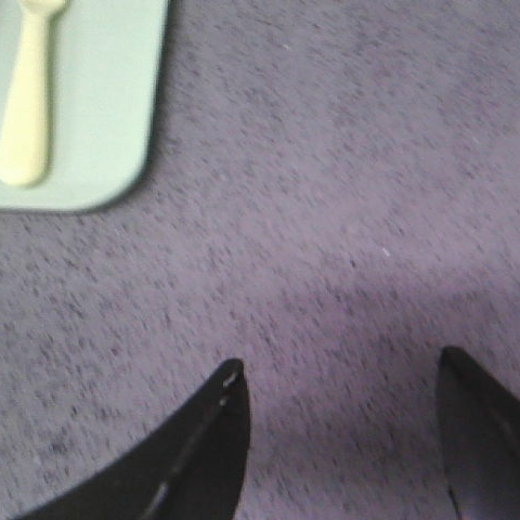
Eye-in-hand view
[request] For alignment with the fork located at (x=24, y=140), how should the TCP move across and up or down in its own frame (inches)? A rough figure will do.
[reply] 7 in left; 1 in up.
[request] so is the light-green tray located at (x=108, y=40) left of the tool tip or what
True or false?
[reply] True.
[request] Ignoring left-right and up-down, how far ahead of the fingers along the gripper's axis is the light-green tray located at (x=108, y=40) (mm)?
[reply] About 229 mm.
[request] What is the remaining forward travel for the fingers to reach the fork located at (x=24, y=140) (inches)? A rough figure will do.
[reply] About 7 in.
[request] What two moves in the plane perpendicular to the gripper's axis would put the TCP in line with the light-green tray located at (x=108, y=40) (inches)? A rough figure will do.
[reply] 5 in left; 3 in up.
